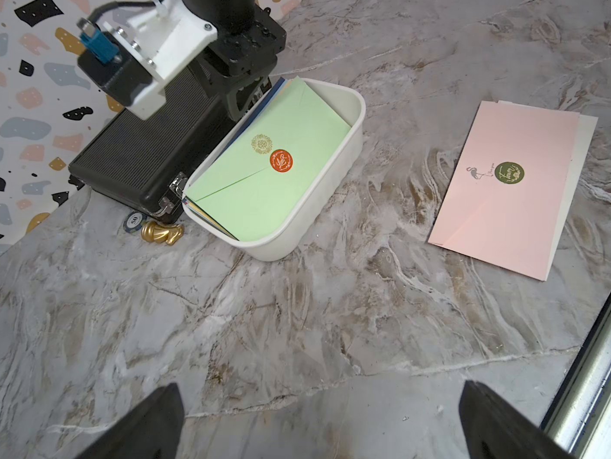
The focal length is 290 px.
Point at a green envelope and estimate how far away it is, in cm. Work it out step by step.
Location: (246, 192)
Edges: (215, 226), (329, 106)
Size in the image = sqrt((329 - 215)**2 + (226 - 106)**2) = 166 px
Real size ~ 21.9 cm
Distance = focal length * real size / size in the image = 290 * 21.9 / 166 = 38.3 cm
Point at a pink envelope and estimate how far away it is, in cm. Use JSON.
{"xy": [495, 224], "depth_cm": 31.4}
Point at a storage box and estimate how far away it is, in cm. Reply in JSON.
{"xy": [342, 98], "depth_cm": 39.3}
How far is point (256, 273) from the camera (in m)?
0.356
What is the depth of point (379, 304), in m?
0.305
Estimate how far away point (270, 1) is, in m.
0.658
